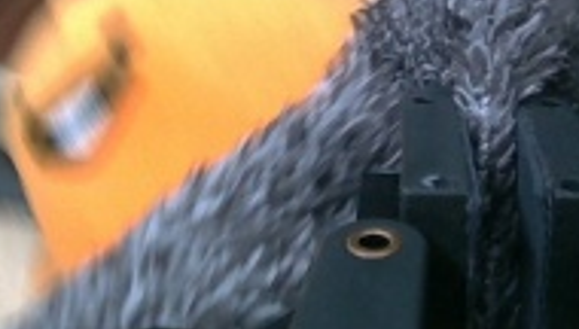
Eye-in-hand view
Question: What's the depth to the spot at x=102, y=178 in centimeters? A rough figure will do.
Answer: 14 cm

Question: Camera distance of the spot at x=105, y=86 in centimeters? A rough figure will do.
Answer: 14 cm

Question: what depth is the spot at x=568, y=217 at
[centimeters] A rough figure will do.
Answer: 7 cm

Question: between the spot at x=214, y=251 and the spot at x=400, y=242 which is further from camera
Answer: the spot at x=214, y=251

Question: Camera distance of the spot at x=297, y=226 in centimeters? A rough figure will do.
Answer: 9 cm

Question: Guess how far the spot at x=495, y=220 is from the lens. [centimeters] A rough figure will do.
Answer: 9 cm

